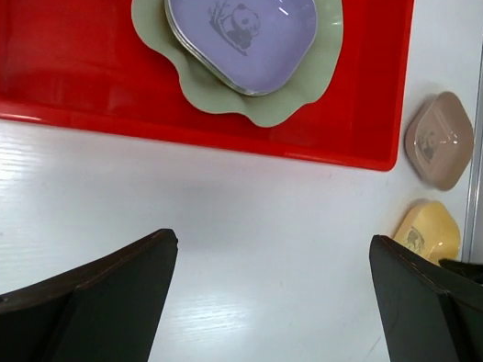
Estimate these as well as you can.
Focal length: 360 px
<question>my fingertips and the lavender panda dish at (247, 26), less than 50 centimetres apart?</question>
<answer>yes</answer>
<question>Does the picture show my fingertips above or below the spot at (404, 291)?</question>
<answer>above</answer>
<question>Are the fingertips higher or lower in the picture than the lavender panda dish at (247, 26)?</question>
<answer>lower</answer>
